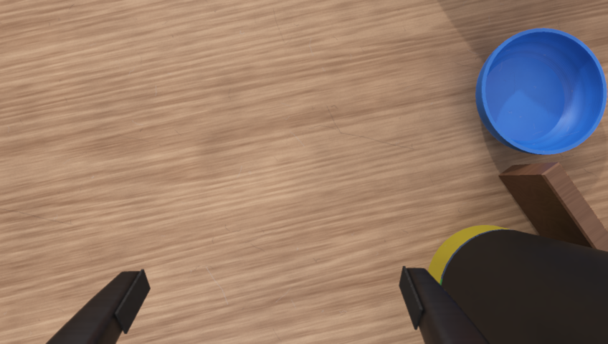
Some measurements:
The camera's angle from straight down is 2 deg.
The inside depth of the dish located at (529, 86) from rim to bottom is 1.5cm.
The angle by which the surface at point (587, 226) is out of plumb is 90 deg.
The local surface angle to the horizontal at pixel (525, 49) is 49 deg.
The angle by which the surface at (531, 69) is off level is 0 deg.
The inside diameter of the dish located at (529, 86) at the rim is 6.1cm.
